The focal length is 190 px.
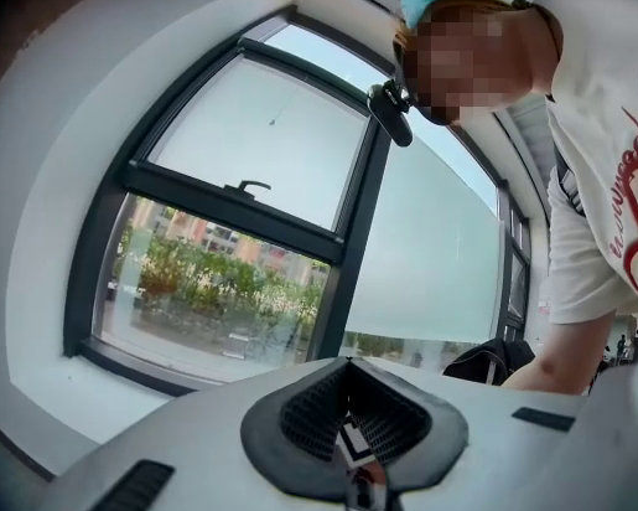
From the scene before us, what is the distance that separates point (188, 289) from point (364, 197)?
766 millimetres

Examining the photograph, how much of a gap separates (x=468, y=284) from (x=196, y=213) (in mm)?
1624

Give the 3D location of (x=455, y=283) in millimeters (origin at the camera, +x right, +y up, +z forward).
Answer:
(891, -179, 1026)

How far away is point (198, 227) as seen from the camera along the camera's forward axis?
2.128 ft

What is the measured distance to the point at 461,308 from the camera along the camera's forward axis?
1.034 m

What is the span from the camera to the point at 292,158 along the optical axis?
0.733m

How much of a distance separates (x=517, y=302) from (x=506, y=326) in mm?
636

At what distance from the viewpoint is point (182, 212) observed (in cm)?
62.7

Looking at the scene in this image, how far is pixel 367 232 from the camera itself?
728 millimetres

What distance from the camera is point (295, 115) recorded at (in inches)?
29.79

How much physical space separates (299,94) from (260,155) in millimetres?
425

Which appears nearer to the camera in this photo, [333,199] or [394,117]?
[394,117]

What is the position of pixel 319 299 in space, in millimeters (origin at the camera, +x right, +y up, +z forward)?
(-2, -177, 741)

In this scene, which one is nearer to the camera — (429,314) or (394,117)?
(394,117)

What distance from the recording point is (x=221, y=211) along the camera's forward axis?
60.8cm

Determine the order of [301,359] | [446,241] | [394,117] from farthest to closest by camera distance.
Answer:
1. [446,241]
2. [301,359]
3. [394,117]

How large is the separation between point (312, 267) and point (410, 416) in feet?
2.279

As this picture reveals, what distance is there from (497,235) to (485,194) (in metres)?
0.429

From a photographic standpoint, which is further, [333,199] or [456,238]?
[456,238]

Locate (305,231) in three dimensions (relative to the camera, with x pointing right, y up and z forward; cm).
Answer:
(-5.1, 8.9, 68.5)

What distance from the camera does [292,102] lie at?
760 mm

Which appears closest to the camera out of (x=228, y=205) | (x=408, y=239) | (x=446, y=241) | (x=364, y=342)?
(x=228, y=205)

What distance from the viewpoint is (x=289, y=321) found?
705 millimetres
